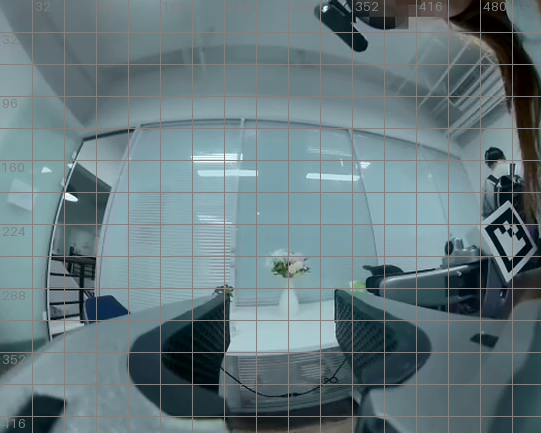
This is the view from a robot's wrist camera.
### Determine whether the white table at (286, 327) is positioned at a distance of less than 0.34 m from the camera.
no

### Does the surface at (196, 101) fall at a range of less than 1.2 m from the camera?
no

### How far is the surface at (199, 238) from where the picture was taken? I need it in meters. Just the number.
1.140

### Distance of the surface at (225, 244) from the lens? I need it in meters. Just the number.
1.140

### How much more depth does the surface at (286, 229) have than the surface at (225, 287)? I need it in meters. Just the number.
0.307

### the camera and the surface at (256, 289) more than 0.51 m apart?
yes

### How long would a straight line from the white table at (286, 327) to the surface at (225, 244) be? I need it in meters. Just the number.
0.681

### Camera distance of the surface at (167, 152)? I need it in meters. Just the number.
1.328

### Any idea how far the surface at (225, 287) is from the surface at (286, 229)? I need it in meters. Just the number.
0.557

